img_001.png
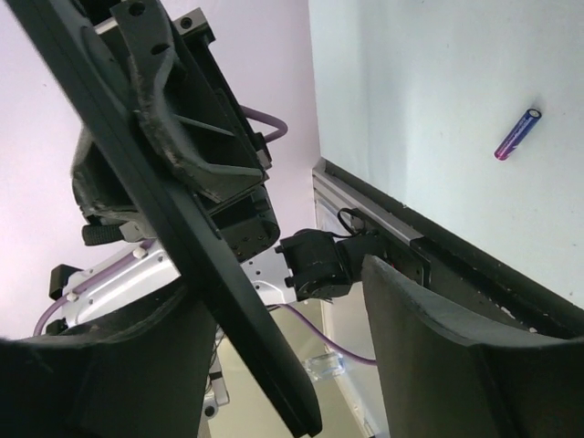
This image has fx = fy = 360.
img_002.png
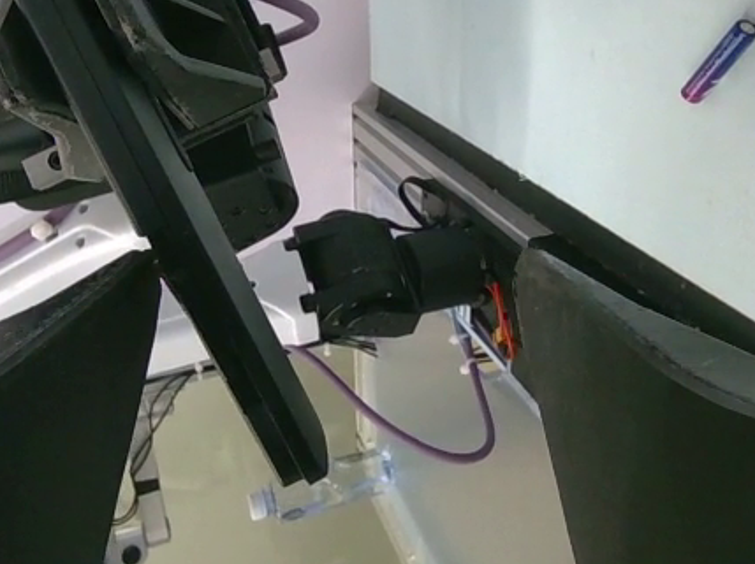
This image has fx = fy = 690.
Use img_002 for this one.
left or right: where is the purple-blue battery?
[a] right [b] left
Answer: [a]
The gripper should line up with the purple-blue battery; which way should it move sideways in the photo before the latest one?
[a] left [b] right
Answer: [b]
